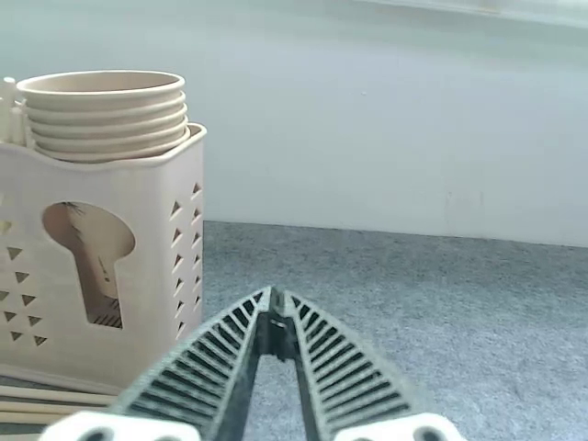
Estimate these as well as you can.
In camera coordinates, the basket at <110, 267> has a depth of 0.22 m.
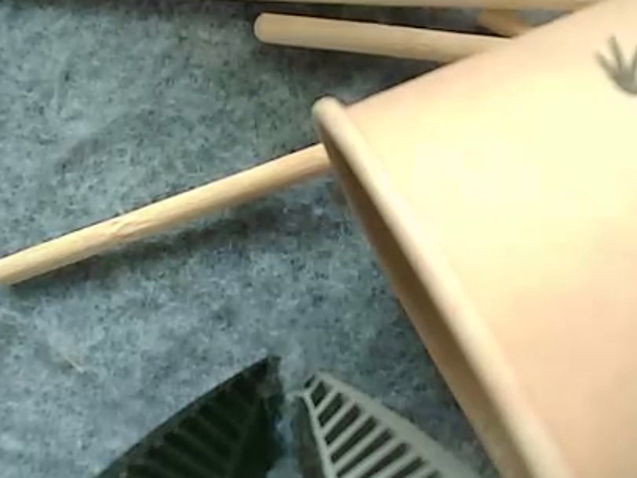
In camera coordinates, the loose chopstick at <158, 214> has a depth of 0.14 m.
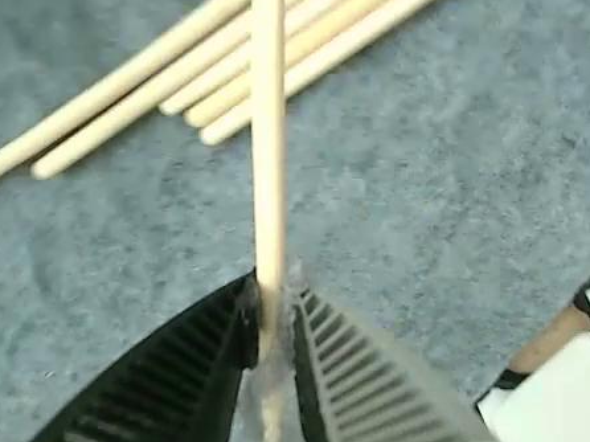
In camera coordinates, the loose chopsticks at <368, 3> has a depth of 0.14 m.
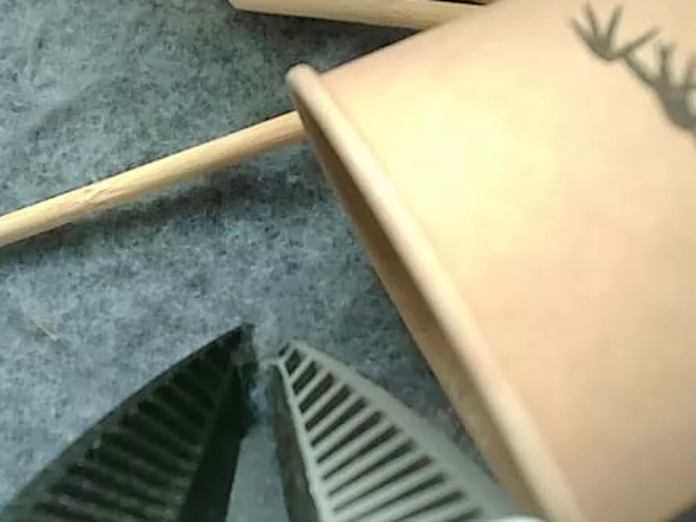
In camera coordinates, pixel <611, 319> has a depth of 0.07 m.
